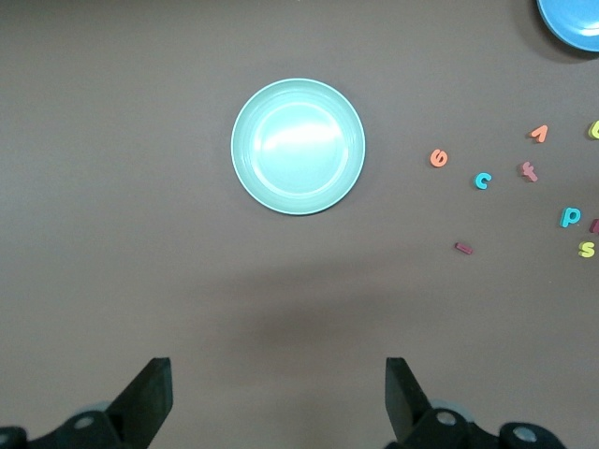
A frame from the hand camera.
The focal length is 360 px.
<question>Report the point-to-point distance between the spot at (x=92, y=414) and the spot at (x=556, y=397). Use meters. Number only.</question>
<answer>0.74</answer>
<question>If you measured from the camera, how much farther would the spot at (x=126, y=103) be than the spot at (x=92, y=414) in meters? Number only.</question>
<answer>0.44</answer>
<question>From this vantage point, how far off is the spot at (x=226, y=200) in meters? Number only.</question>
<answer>0.57</answer>
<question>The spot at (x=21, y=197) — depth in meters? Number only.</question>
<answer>0.57</answer>
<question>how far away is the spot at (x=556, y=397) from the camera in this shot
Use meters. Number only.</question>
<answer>0.61</answer>
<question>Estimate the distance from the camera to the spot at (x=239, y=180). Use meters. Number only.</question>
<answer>0.56</answer>
